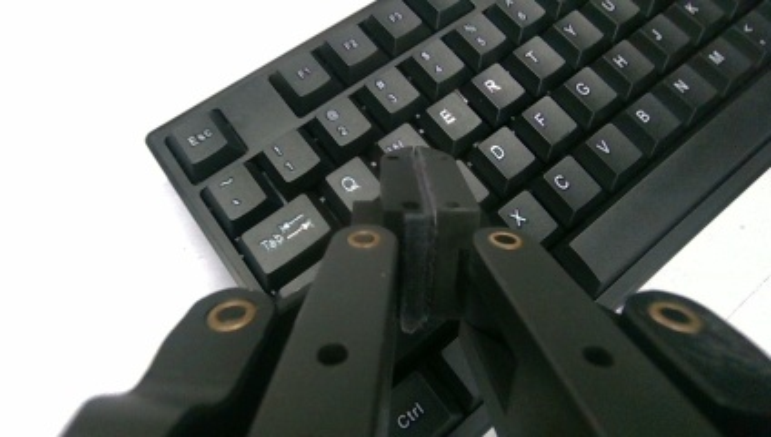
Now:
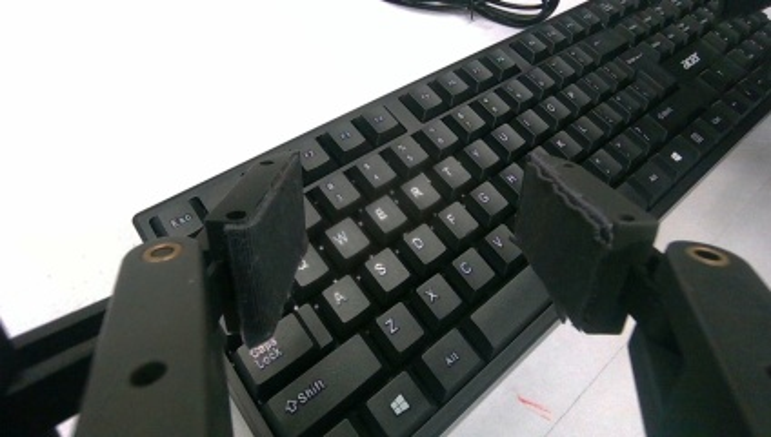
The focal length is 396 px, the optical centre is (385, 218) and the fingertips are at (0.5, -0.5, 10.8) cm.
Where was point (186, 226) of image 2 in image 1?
[206, 144]
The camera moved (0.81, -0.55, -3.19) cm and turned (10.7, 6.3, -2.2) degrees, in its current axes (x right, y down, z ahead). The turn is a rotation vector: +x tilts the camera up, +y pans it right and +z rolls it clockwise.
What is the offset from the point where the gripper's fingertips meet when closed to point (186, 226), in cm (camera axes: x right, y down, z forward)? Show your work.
Match in image 1: (206, 144)
Lens distortion: small
With the camera's turn undone = (206, 144) rotated by (-10.7, -6.3, 2.2) degrees = (156, 209)
Shift in x = 156 − 186 = -30 px
Pixels from centre = 156 − 385 = -229 px
Depth = (focal length × move right − pixels from centre × move ahead) / shift = (396 × 0.81 − (-229) × (-3.19)) / (-30) = (320.76 − 730.51) / (-30) = -409.75 / (-30) = 13.7 cm
Right of the camera = (x − centre x) × depth / focal length = (186 − 385) × 13.7 / 396 = -6.9 cm
Down from the camera = (y − centre y) × depth / focal length = (226 − 218) × 13.7 / 396 = 0.3 cm
From the fingertips = (right, down, depth) − fingertips = (-6.9, 0.3, 13.7) − (0.5, -0.5, 10.8) = (-7.4, 0.8, 2.9) cm
Between the fingers? no
